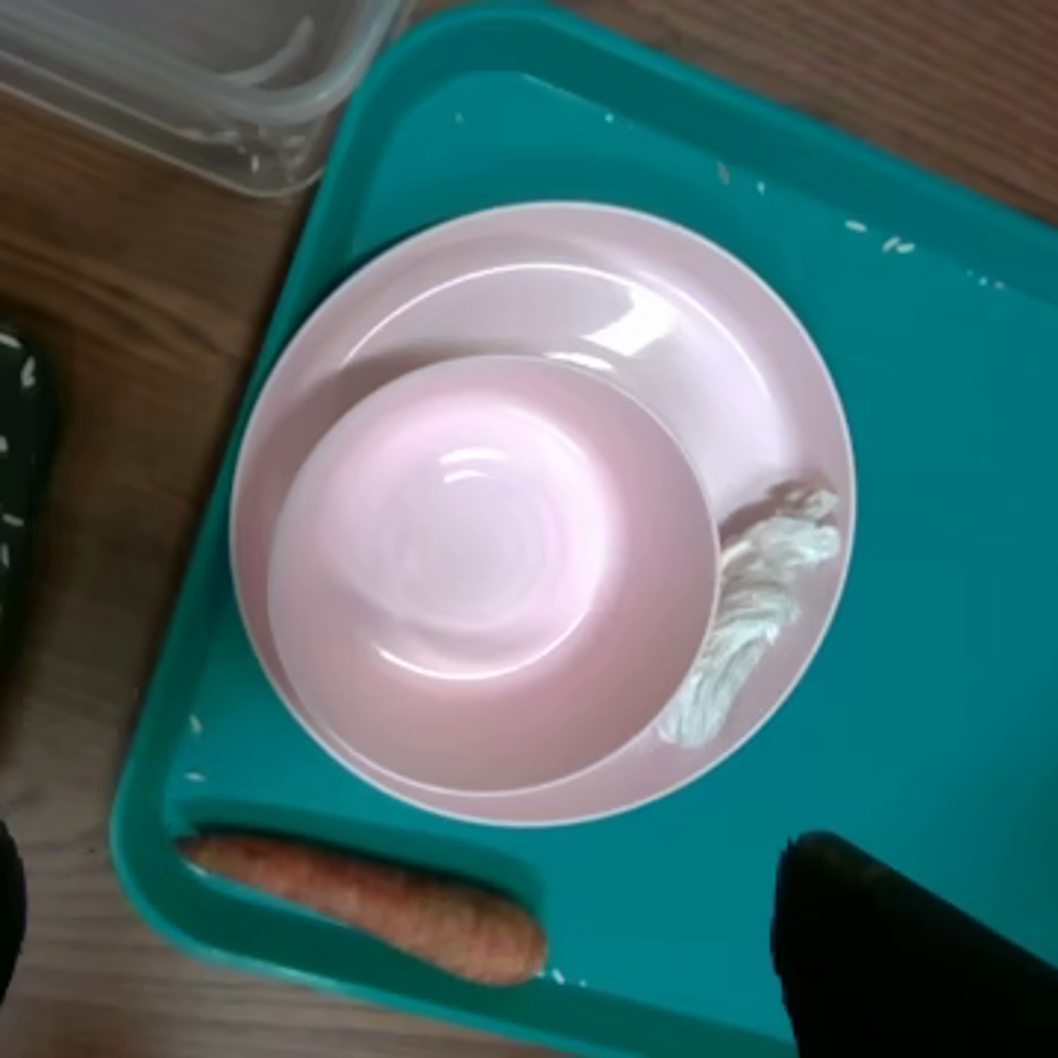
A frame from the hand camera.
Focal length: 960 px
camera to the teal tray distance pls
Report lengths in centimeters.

30.8

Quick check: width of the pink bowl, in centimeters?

12.3

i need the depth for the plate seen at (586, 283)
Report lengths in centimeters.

27.5

